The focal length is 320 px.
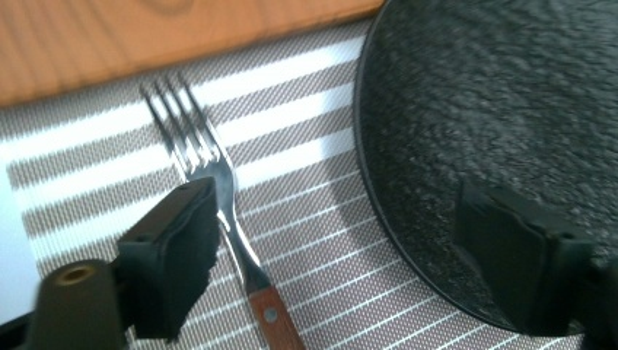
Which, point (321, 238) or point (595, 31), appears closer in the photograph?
point (321, 238)

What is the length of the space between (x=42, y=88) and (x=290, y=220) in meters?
0.13

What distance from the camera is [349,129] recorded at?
169 millimetres

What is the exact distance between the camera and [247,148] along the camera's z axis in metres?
0.16

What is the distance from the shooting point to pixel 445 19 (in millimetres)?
165

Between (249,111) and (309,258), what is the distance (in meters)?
0.08

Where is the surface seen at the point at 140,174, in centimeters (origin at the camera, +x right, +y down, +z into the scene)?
(-7.9, 0.0, 14.9)

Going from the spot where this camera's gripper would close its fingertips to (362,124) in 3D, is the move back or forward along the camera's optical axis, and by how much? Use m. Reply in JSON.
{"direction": "forward", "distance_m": 0.033}

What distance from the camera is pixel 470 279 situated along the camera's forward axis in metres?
0.15

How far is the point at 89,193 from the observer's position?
0.476 feet

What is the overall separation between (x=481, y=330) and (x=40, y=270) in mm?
217

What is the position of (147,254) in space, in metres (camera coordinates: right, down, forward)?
(-0.032, 0.016, 0.062)

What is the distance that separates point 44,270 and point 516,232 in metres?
0.18

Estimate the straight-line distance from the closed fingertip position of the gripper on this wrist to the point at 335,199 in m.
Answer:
0.05

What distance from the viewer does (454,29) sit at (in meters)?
0.17

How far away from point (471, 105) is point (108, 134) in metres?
0.18

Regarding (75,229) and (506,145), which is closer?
(75,229)

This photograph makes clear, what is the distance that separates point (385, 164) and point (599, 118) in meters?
0.14

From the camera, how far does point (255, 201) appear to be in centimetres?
15.7

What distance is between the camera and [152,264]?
63 mm

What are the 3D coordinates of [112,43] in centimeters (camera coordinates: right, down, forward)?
(-9.3, -6.3, 15.0)

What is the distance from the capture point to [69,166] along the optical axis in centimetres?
14.4

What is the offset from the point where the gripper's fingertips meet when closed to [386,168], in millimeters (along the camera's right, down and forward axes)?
(28, -10, 38)

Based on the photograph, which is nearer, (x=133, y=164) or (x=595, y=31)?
(x=133, y=164)

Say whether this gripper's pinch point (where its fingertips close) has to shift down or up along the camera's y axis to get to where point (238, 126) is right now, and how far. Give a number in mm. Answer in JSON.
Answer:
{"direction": "up", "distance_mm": 31}
